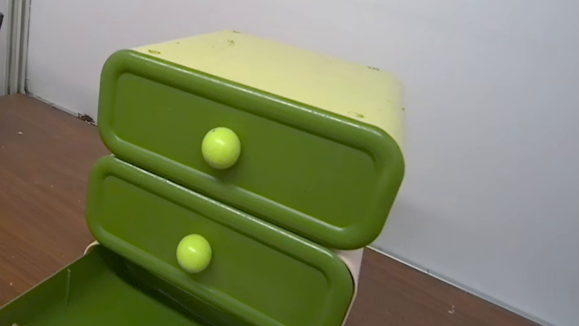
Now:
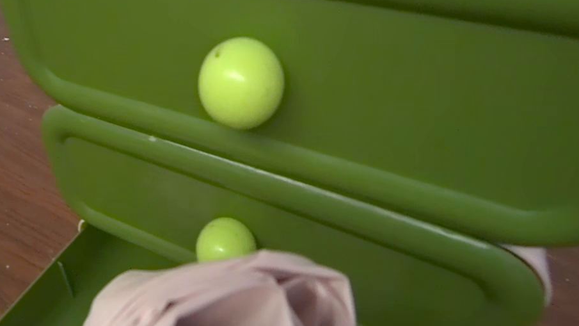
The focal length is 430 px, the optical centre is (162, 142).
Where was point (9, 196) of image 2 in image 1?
[14, 239]
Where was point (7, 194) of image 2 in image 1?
[13, 238]
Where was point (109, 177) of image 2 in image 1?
[127, 200]
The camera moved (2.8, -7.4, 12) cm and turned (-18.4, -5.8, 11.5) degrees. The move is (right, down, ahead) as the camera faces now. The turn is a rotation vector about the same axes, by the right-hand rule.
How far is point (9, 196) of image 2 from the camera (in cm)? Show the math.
Same point in image 1: (14, 239)
Lens distortion: small, but non-square pixels can throw off triangulation
Depth by eye ~ 37.3 cm
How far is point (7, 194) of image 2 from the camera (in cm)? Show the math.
Same point in image 1: (13, 238)
Lens distortion: small, but non-square pixels can throw off triangulation
Depth by eye ~ 37.5 cm
